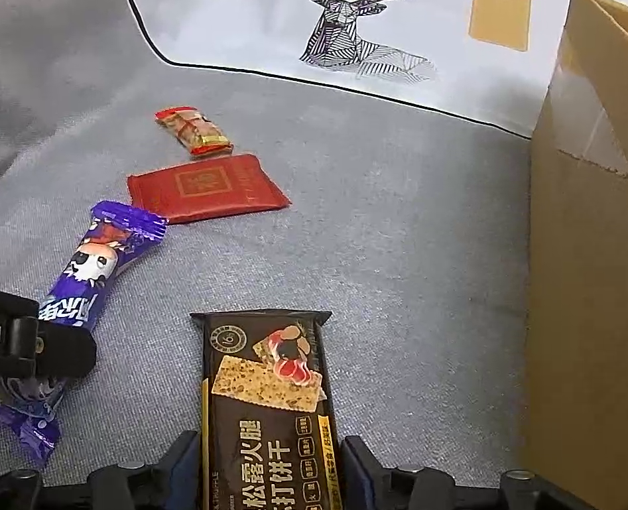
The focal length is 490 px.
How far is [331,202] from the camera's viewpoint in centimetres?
27.8

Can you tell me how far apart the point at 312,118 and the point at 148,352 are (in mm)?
227

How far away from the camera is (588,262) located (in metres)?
0.169

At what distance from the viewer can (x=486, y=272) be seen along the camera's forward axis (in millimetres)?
249

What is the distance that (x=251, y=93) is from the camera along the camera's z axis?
38.1cm

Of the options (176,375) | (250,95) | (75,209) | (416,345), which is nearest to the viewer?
(176,375)

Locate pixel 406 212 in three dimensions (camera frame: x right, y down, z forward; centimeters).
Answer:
(5.2, -2.5, 28.0)

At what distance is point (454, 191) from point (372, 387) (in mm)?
160

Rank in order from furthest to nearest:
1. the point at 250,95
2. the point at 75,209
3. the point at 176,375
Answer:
the point at 250,95, the point at 75,209, the point at 176,375

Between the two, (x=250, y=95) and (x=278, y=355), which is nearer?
(x=278, y=355)

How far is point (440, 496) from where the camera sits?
0.080m

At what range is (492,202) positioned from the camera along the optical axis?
0.299 m

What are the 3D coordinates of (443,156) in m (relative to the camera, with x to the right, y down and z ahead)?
(0.090, -0.070, 0.334)

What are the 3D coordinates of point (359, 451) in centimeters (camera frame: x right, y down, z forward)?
(1.2, 4.9, 11.7)

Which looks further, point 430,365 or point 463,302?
point 463,302

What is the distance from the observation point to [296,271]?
0.763 feet

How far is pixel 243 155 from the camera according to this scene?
0.300 metres

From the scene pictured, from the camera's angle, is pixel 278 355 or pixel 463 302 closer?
pixel 278 355

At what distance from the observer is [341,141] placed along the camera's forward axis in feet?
1.092

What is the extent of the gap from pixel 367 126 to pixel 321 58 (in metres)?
0.121

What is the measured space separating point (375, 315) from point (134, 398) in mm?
108

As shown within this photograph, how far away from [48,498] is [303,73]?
39.8 centimetres

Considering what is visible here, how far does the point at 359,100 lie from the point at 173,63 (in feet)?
0.566
